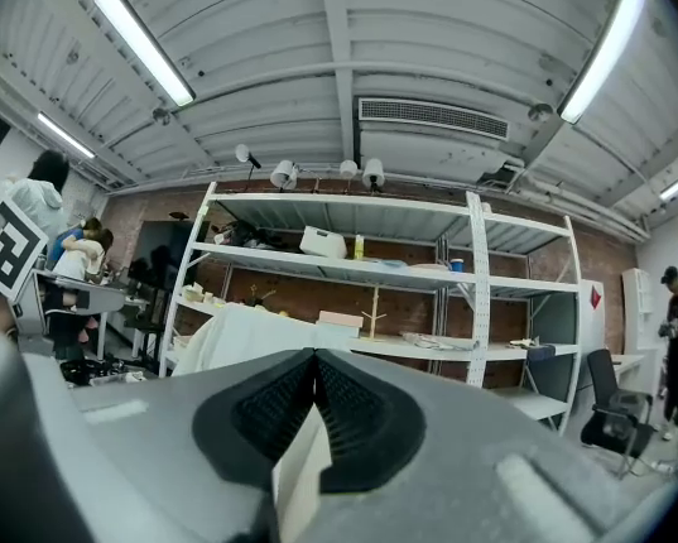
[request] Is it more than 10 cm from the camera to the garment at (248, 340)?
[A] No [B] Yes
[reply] [B] Yes
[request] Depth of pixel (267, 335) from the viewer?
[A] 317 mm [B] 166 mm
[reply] [A] 317 mm
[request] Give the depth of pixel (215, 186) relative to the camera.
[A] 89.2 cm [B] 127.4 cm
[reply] [B] 127.4 cm
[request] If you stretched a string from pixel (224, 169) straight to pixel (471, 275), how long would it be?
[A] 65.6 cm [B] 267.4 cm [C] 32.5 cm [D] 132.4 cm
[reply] [B] 267.4 cm
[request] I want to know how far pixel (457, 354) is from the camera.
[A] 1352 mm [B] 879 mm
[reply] [B] 879 mm
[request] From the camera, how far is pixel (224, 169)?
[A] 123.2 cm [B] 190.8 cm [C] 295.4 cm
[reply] [B] 190.8 cm
